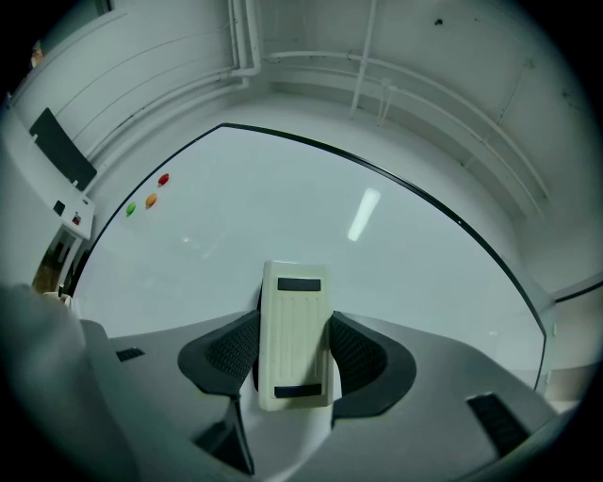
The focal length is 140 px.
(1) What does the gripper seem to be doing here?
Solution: It seems to be holding a pale rectangular object, perhaps an eraser, in front of a whiteboard.
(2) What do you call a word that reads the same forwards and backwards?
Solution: A palindrome
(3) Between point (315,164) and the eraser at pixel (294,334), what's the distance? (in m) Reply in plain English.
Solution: Roughly 0.228 m in a straight line.
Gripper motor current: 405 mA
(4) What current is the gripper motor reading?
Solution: 405 mA
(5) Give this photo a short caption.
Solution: Gripper holding a pale block at a whiteboard
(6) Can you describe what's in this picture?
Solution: A gripper with dark fingers holds a pale rectangular object with two dark strips in front of a dark-edged whiteboard, which has red, orange and green pieces near its left side and white pipes on the wall beyond.
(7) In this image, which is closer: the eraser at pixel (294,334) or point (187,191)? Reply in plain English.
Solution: Should be the eraser at pixel (294,334).
